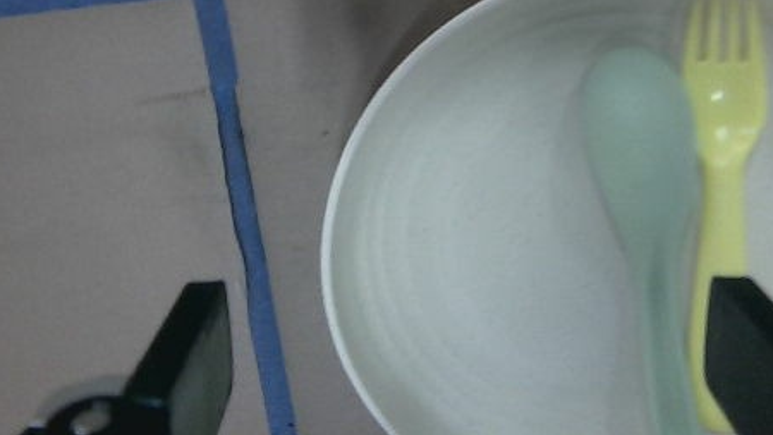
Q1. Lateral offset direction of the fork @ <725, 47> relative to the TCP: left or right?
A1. The answer is right.

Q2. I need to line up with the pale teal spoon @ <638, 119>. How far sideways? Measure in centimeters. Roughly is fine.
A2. From here, 6 centimeters to the right.

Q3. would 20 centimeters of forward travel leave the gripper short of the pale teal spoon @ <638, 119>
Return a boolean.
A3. false

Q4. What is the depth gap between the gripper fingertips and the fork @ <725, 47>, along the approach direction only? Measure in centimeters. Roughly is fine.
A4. 10 centimeters more.

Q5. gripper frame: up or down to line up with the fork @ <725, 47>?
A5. Move up.

